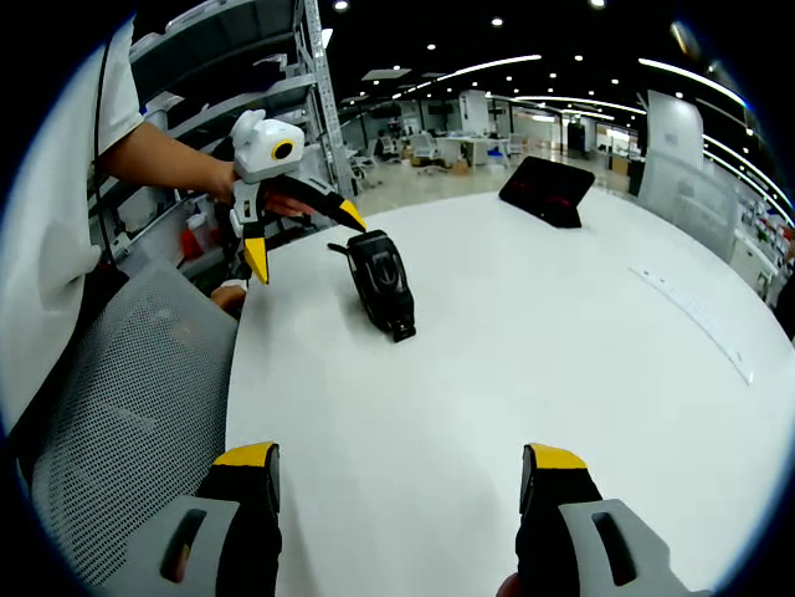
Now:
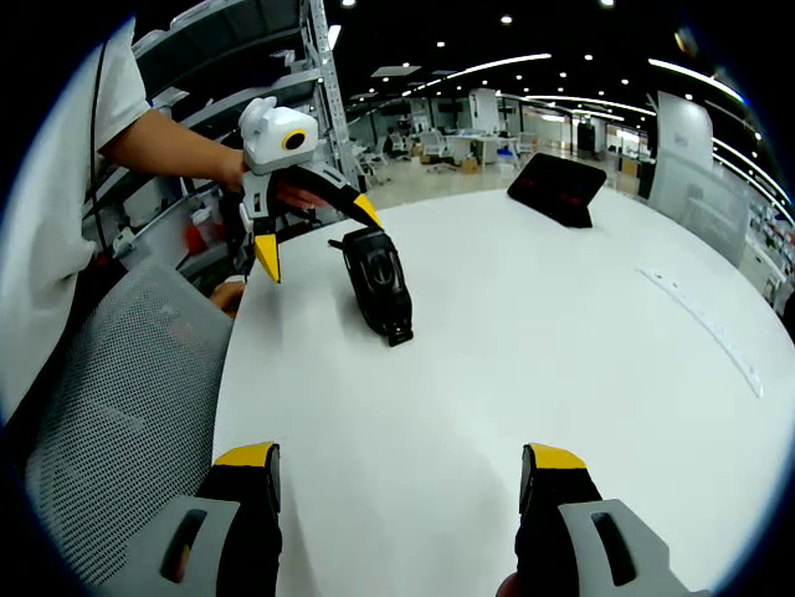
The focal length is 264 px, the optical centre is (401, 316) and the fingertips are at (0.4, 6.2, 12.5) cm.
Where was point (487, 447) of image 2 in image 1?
[485, 447]
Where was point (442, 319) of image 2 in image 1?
[442, 317]
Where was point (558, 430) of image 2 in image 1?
[555, 430]
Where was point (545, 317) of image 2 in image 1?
[539, 313]
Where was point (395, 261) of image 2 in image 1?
[398, 263]
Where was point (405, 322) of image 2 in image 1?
[408, 319]
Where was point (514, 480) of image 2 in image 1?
[513, 480]
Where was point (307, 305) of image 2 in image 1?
[311, 305]
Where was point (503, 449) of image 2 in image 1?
[500, 449]
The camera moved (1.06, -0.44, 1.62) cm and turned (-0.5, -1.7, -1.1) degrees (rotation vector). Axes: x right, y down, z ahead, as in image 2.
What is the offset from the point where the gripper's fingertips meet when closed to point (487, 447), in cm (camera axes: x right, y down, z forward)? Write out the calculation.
Same point in image 1: (485, 447)
Lens distortion: too large to triangulate
Estimated depth ≈ 15.5 cm
Right of the camera ≈ 5.8 cm
Down from the camera ≈ 8.8 cm
Offset = (right, down, depth) − fingertips = (5.8, 8.8, 15.5) − (0.4, 6.2, 12.5) = (5.4, 2.6, 3.0) cm
If I closed now, would that point be between the fingertips? no
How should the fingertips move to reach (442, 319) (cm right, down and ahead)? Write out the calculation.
Same point in image 1: (442, 317)
Lens distortion: small
Without the rotation = (442, 317) rotated by (0.5, 1.7, 1.1) degrees = (450, 316)
Disparity in x = 450 − 442 = 8 px, too small to triangulate
Estimated depth ≈ 25.5 cm
Right of the camera ≈ 4.1 cm
Down from the camera ≈ 0.2 cm
Offset = (right, down, depth) − fingertips = (4.1, 0.2, 25.5) − (0.4, 6.2, 12.5) = (3.7, -6.0, 13.0) cm
If I closed now, would that point be between the fingertips? no
